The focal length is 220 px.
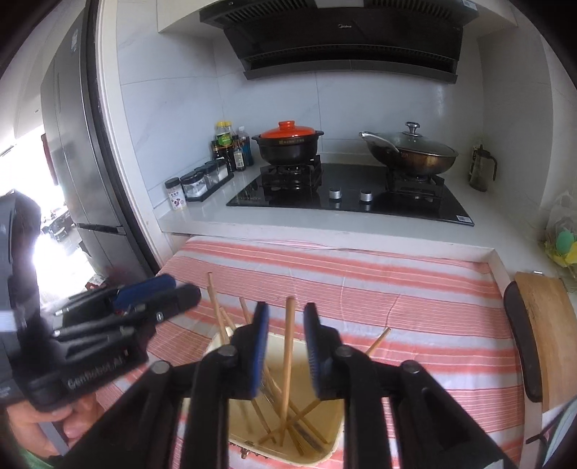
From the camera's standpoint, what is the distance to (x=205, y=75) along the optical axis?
0.74 meters

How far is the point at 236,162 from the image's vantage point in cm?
96.4

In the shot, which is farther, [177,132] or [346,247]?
[177,132]

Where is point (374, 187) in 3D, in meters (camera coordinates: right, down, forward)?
(0.300, -0.209, 0.678)

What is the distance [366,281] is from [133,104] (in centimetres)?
84.8

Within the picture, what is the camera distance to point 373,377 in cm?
6.2

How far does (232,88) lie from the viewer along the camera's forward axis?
856 millimetres

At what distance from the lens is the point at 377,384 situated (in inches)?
2.32

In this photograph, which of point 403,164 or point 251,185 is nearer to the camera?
point 403,164

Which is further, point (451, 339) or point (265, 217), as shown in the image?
point (265, 217)

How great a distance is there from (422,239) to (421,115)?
25.95 inches

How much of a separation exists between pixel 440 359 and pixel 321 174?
72.5cm

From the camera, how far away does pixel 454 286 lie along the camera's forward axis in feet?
1.24

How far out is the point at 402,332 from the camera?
1.083 ft

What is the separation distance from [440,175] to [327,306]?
0.82 meters

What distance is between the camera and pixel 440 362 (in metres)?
0.26

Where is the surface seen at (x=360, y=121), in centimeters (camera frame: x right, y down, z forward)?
(33.0, -55.5, 80.7)

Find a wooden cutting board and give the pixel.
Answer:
[548, 325]
